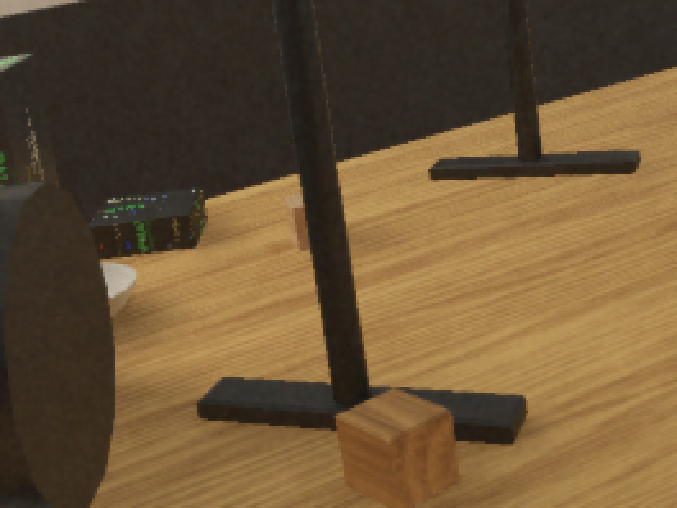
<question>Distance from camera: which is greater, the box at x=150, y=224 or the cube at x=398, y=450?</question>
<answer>the box</answer>
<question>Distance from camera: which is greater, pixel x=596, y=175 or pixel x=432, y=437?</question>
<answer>pixel x=596, y=175</answer>
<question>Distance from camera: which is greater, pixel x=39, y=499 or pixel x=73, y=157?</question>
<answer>pixel x=73, y=157</answer>
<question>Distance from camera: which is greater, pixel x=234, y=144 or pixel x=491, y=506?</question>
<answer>pixel x=234, y=144</answer>
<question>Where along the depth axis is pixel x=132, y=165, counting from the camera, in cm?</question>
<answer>118.7 centimetres</answer>
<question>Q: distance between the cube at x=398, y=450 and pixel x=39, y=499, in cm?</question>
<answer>19.1 centimetres</answer>
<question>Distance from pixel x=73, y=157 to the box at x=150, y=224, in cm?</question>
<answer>32.2 centimetres</answer>
